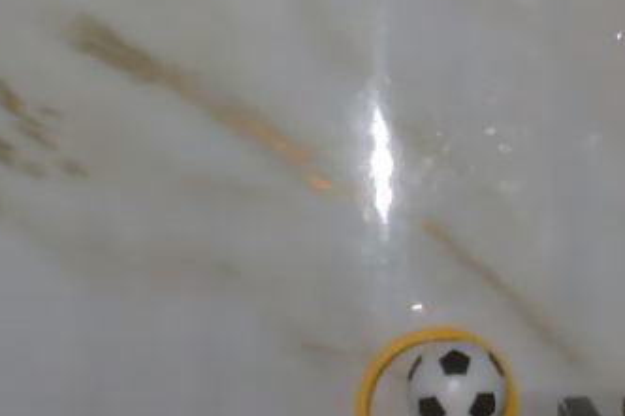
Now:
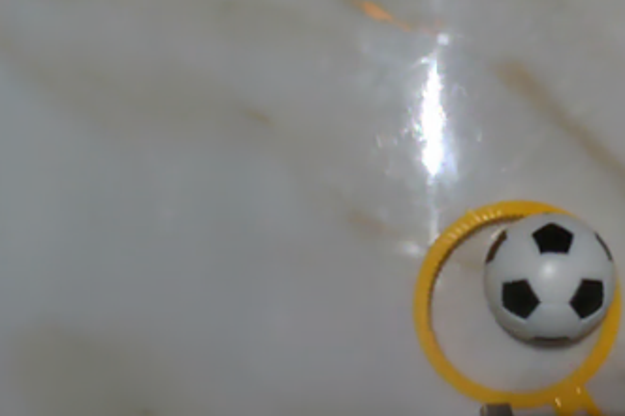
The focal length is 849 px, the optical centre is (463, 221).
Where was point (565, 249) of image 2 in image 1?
[464, 370]
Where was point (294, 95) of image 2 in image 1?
[257, 251]
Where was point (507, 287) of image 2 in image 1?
[421, 402]
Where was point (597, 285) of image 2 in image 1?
[489, 397]
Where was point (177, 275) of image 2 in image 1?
[170, 399]
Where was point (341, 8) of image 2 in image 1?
[292, 182]
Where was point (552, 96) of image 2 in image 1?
[458, 243]
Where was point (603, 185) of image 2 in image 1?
[500, 310]
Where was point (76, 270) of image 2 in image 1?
[89, 399]
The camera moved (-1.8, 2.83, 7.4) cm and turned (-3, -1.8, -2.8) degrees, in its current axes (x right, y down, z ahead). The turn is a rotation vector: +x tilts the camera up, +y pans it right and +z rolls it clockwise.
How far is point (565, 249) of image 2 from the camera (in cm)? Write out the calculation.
Same point in image 1: (464, 370)
Lens distortion: small
With the camera's turn undone = (464, 370) rotated by (3, 1.8, 2.8) degrees = (484, 325)
Disparity in x = 484 - 565 = -81 px
Pixels from centre = 484 - 463 = 21 px
Depth = (focal length × move right - pixels from centre × move ahead) / disparity = (849 × (-1.8) - 21 × 7.4) / (-81) = (-1528.2 - 155.4) / (-81) = -1683.6 / (-81) = 20.8 cm
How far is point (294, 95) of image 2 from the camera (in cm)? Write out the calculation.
Same point in image 1: (257, 251)
Lens distortion: small
With the camera's turn undone = (257, 251) rotated by (3, 1.8, 2.8) degrees = (285, 197)
Disparity in y = 197 - 95 = 102 px
Pixels from centre = 197 - 221 = -24 px
Depth = (focal length × move down - pixels from centre × move ahead) / disparity = (849 × 2.83 - (-24) × 7.4) / 102 = (2402.67 - (-177.6)) / 102 = 2580.27 / 102 = 25.3 cm
